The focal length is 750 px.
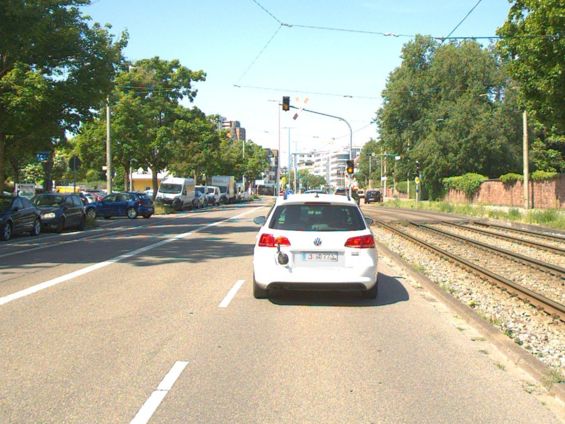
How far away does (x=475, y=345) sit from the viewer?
24.3ft

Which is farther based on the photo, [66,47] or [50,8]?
[66,47]

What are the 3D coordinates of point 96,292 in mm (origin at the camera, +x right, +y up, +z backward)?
(-2749, -1132, -11408)

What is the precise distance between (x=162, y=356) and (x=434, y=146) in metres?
74.2

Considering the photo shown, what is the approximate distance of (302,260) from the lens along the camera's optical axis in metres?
9.63

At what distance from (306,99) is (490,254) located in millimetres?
24818

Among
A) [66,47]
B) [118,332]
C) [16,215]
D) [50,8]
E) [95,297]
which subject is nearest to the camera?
[118,332]

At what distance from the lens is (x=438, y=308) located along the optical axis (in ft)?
31.7

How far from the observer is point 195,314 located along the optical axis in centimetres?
926

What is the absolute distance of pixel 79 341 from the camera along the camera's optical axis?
304 inches

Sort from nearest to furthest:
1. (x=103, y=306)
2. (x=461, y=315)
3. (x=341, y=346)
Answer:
(x=341, y=346) → (x=461, y=315) → (x=103, y=306)

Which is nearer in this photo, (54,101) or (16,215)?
(16,215)

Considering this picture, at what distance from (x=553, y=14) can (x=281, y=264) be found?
1007 inches

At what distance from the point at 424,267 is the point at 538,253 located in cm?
561

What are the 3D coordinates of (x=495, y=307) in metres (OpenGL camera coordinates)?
(2.80, -1.20, -9.78)

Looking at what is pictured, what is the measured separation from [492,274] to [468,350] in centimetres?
618

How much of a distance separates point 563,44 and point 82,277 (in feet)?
80.5

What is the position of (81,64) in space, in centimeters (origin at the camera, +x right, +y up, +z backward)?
(-906, 634, -3439)

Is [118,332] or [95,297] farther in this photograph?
[95,297]

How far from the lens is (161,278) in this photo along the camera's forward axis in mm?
12989

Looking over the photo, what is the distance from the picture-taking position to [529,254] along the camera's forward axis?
58.3 feet

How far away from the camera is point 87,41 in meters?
32.2

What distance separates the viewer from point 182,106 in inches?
2404
